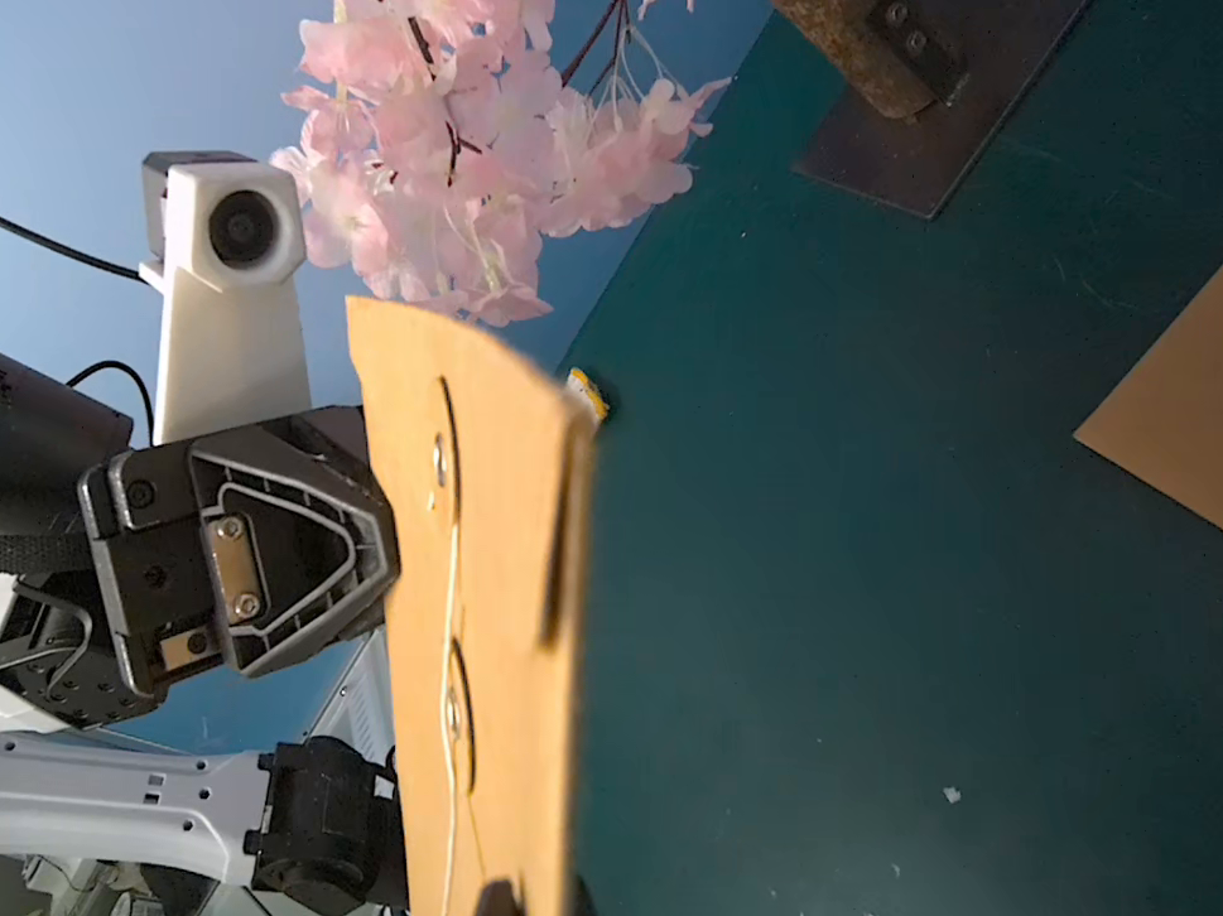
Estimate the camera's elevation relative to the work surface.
0.359 m.
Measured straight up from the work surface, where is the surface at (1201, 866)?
0.000 m.
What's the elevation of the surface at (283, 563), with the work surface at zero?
0.290 m.
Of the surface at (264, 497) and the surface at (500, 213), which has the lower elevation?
The surface at (500, 213).
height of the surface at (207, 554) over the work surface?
0.307 m.
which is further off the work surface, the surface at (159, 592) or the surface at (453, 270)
The surface at (159, 592).
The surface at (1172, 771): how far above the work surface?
0.000 m.
